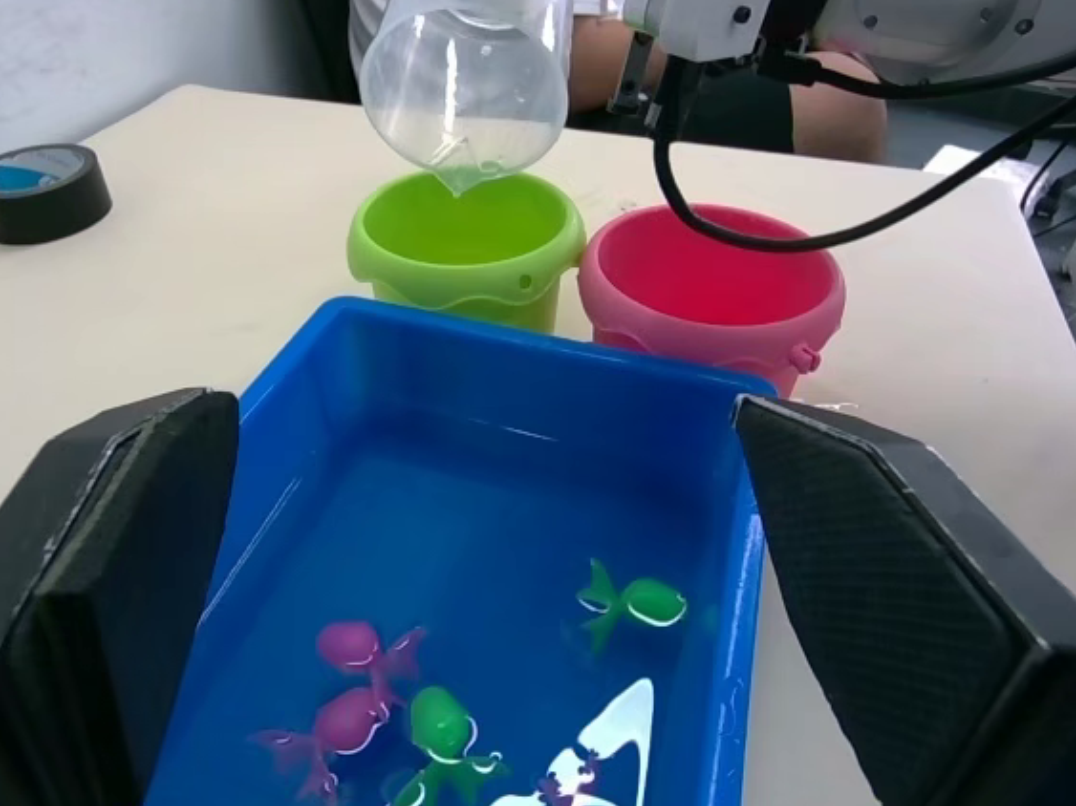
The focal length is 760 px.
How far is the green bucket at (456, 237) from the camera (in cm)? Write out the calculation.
Real size ≈ 10.9 cm
Edges: (355, 217), (576, 262)
Size in the image = sqrt((576 - 355)^2 + (262 - 217)^2) = 226 px
Distance from the camera = focal length * real size / size in the image = 760 * 10.9 / 226 = 36.7 cm
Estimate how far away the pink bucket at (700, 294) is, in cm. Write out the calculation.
Real size ≈ 10.8 cm
Edges: (584, 261), (834, 332)
Size in the image = sqrt((834 - 584)^2 + (332 - 261)^2) = 260 px
Distance from the camera = focal length * real size / size in the image = 760 * 10.8 / 260 = 31.6 cm
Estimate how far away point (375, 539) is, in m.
0.315
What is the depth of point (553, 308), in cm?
36.0
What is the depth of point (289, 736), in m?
0.244
